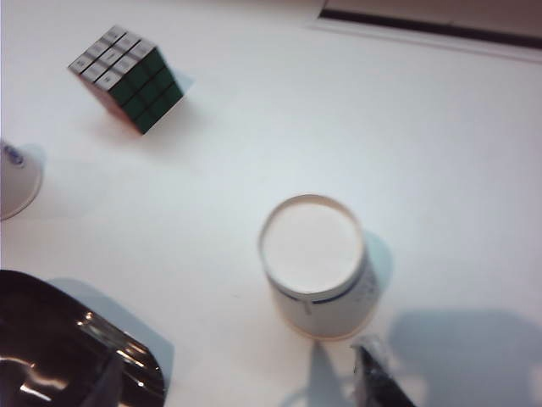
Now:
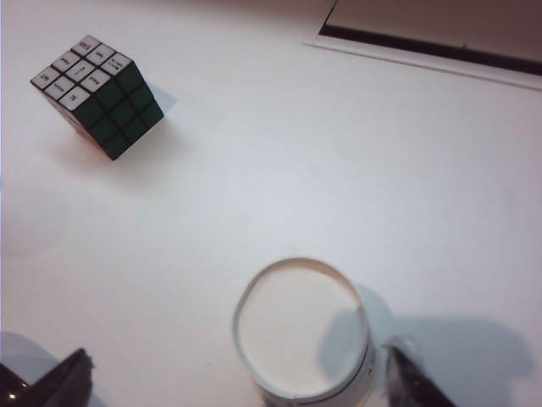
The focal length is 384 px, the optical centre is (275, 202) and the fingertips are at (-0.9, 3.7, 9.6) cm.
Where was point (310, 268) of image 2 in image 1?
[317, 203]
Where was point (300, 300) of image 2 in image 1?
[311, 227]
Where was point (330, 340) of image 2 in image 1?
[335, 254]
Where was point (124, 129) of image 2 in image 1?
[151, 106]
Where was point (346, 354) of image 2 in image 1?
[347, 263]
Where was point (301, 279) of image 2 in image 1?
[310, 211]
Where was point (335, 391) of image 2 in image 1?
[339, 290]
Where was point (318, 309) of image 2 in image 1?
[324, 232]
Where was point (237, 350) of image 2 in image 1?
[262, 262]
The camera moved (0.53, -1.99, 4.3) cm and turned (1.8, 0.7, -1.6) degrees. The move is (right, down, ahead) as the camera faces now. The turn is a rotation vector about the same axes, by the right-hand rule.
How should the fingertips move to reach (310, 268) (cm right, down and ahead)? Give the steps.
Match in image 1: (317, 203)
Lens distortion: small
Corrected for the turn = (317, 203) rotated by (-1.8, -0.7, 1.6) degrees = (312, 216)
Shift in y = 216 - 268 = -52 px
Pixels from centre = 216 - 202 = 14 px
Depth = (focal length * move down - pixels from centre * move ahead) / shift = (384 * (-1.99) - 14 * 4.3) / (-52) = (-764.16 - 60.2) / (-52) = -824.36 / (-52) = 15.9 cm
Right of the camera = (x - centre x) * depth / focal length = (310 - 275) * 15.9 / 384 = 1.4 cm
Down from the camera = (y - centre y) * depth / focal length = (268 - 202) * 15.9 / 384 = 2.7 cm
Offset = (right, down, depth) - fingertips = (1.4, 2.7, 15.9) - (-0.9, 3.7, 9.6) = (2.3, -1.0, 6.3) cm
Between the fingers? no
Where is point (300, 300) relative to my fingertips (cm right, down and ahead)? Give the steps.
Match in image 1: (311, 227)
Lens distortion: small
Corrected for the turn = (311, 227) rotated by (-1.8, -0.7, 1.6) degrees = (305, 240)
Shift in y = 240 - 300 = -60 px
Pixels from centre = 240 - 202 = 38 px
Depth = (focal length * move down - pixels from centre * move ahead) / shift = (384 * (-1.99) - 38 * 4.3) / (-60) = (-764.16 - 163.4) / (-60) = -927.56 / (-60) = 15.5 cm
Right of the camera = (x - centre x) * depth / focal length = (300 - 275) * 15.5 / 384 = 1.0 cm
Down from the camera = (y - centre y) * depth / focal length = (300 - 202) * 15.5 / 384 = 4.0 cm
Offset = (right, down, depth) - fingertips = (1.0, 4.0, 15.5) - (-0.9, 3.7, 9.6) = (1.9, 0.3, 5.9) cm
Between the fingers? no
